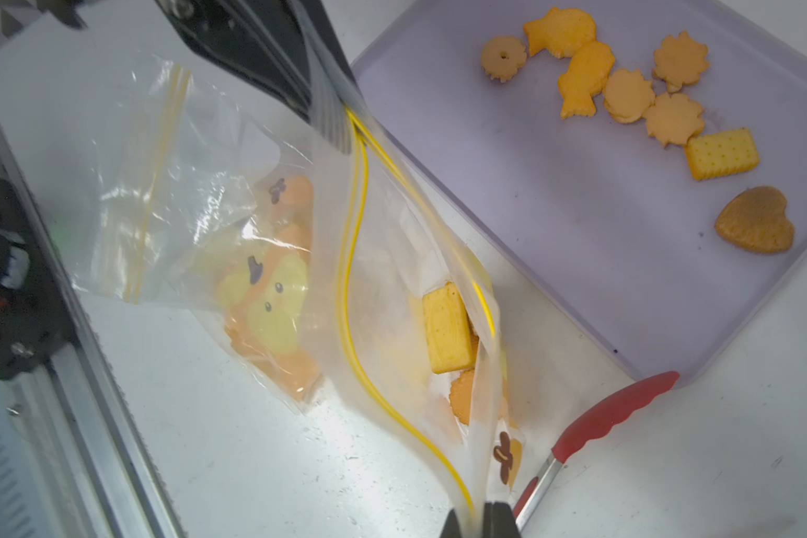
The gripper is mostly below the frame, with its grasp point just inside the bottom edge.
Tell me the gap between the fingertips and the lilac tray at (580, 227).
246 millimetres
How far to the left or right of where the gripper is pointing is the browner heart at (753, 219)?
Right by 215 millimetres
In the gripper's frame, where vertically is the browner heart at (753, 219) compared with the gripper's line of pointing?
Up by 37 millimetres
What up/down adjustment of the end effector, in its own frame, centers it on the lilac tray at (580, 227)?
Up by 26 millimetres
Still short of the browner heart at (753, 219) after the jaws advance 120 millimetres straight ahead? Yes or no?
Yes
